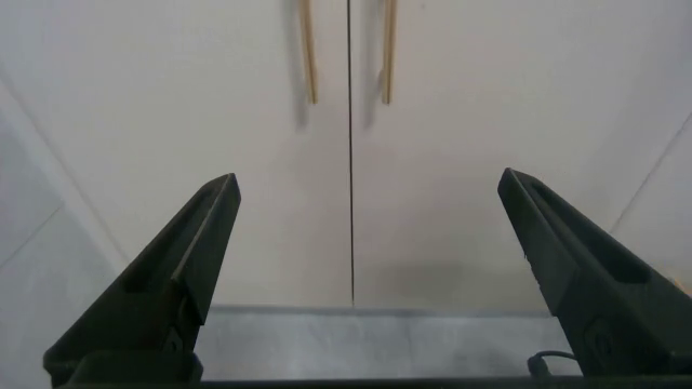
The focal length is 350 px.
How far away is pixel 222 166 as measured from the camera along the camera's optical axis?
471 millimetres

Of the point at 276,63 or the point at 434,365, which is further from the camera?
the point at 434,365

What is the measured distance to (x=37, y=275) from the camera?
47.6cm

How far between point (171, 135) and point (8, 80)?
178 mm

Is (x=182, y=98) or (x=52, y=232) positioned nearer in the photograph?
(x=182, y=98)

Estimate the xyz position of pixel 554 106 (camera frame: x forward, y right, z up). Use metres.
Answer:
(0.411, 0.248, 0.113)

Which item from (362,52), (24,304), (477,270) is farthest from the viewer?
(477,270)

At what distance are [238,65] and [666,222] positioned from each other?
68.7cm

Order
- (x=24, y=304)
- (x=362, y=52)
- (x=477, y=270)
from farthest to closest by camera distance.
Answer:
1. (x=477, y=270)
2. (x=24, y=304)
3. (x=362, y=52)

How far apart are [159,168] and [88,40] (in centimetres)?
16.8

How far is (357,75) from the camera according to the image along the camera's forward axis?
386mm

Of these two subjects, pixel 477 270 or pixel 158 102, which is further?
pixel 477 270

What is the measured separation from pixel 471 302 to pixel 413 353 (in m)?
0.174

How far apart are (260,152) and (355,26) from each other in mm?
197

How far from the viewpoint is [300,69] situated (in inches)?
15.05

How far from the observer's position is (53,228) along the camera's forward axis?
501mm

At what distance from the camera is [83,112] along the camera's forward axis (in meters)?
0.415

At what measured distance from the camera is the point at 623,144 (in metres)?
0.446

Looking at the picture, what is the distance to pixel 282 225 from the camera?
548 mm

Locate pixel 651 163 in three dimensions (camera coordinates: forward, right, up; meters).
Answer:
(0.467, 0.416, 0.051)

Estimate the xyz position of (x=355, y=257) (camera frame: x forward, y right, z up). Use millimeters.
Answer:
(605, 17, -98)

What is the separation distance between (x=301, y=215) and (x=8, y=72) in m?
0.381

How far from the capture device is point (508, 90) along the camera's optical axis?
398 mm
